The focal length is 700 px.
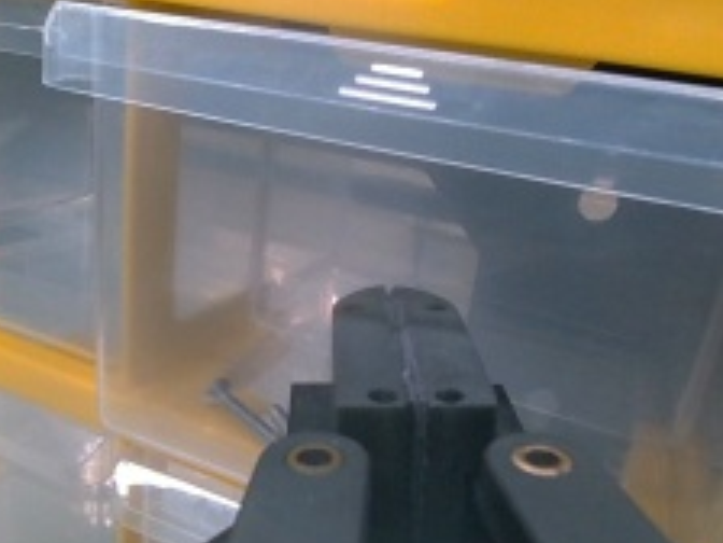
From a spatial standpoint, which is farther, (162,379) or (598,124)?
(162,379)

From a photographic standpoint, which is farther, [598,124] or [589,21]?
[589,21]

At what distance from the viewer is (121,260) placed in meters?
0.147

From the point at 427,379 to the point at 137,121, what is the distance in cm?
8.4

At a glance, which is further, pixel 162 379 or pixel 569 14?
pixel 162 379

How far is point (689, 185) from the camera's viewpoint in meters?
0.074

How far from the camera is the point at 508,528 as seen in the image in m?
0.066

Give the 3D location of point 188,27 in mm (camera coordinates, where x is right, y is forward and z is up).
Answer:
(-26, 104, 36)

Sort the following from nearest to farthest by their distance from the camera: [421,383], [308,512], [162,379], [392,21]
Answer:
[308,512]
[421,383]
[392,21]
[162,379]

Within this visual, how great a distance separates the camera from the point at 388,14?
0.107m

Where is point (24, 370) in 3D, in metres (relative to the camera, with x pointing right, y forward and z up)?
(-0.082, 0.166, -0.024)

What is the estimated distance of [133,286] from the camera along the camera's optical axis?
0.477 feet

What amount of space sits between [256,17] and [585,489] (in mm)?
89

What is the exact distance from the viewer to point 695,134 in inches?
2.87

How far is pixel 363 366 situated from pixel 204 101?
0.040 metres

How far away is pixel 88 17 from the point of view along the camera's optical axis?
117 millimetres

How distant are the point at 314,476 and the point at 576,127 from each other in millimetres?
46

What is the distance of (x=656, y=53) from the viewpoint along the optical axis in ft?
0.314

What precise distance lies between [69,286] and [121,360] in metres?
0.023

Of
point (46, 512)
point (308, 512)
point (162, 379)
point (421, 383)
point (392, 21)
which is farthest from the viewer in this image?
point (46, 512)

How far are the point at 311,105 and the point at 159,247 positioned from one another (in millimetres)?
64

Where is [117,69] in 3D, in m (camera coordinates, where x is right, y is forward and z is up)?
(-0.041, 0.117, 0.034)

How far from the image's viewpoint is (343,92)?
9.6 cm
